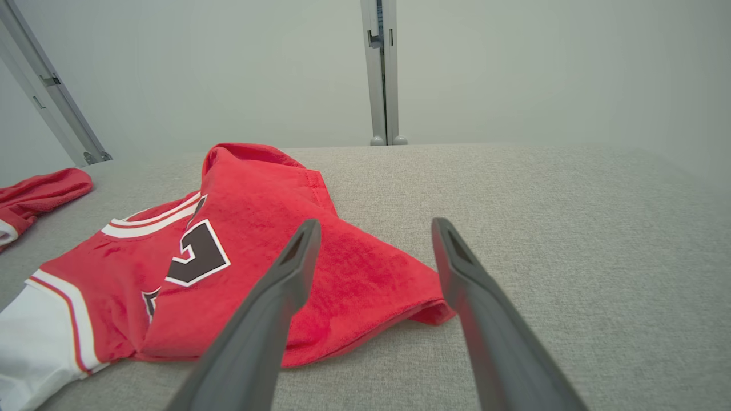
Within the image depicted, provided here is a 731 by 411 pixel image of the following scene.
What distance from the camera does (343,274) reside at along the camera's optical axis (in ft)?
0.65

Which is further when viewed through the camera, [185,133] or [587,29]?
[185,133]

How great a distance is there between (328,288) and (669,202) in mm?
361

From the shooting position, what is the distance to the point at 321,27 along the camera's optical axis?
2.190 feet

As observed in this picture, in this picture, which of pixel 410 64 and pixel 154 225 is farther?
pixel 410 64

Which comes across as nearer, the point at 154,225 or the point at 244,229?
the point at 244,229

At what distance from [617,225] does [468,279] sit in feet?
0.89

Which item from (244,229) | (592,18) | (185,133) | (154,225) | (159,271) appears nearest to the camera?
(244,229)

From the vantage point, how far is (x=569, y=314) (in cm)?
19.4

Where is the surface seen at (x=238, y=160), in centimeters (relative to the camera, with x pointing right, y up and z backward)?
(-11.7, 4.0, -25.7)

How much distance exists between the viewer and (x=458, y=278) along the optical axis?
3.20 inches

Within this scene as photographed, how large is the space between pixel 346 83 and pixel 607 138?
0.70 meters

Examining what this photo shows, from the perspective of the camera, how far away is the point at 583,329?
7.31 inches

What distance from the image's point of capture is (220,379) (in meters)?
0.05

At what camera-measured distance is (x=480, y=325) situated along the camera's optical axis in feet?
0.22

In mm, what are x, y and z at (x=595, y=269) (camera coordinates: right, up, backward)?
(185, -52, -221)

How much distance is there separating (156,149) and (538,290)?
1.13 meters

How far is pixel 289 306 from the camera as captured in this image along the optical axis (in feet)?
0.25

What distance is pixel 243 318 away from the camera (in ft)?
0.21

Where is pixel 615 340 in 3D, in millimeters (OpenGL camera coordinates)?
(164, -89, -177)

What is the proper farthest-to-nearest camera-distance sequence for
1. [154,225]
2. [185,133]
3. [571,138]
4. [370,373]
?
[185,133] → [571,138] → [154,225] → [370,373]

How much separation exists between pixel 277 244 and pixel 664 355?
0.27 m

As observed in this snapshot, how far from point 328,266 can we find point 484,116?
0.69m
